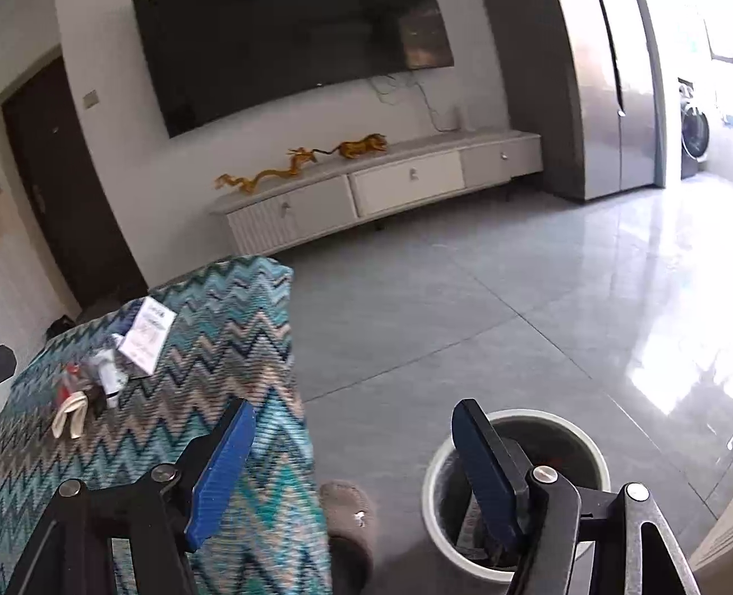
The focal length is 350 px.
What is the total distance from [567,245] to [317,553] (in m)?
1.477

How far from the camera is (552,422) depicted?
15.91 inches

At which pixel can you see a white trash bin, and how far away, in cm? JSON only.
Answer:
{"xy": [563, 453], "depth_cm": 39.2}

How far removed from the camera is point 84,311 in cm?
206.0

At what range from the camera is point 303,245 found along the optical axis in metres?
1.843

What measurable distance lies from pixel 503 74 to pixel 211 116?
1704 mm

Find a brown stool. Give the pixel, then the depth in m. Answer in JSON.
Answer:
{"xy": [350, 528], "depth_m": 0.495}

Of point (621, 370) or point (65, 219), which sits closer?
point (621, 370)

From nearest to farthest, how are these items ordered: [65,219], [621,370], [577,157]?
[621,370] < [577,157] < [65,219]

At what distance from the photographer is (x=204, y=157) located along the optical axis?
4.871 feet

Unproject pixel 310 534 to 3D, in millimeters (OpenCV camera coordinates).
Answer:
(-36, 159, 190)

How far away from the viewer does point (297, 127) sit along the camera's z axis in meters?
1.563

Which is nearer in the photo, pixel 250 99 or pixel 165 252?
pixel 250 99

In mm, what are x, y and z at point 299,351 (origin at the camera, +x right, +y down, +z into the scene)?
(-216, 173, 1089)

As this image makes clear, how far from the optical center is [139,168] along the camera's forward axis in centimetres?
140.5

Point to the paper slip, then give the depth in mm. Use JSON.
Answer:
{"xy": [148, 335], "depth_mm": 379}

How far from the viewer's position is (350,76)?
4.901 ft

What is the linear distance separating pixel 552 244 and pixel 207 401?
1.441m

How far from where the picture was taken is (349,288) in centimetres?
135.6

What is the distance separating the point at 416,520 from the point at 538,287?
2.835 ft

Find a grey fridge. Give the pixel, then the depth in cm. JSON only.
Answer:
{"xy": [588, 69], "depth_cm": 120.7}
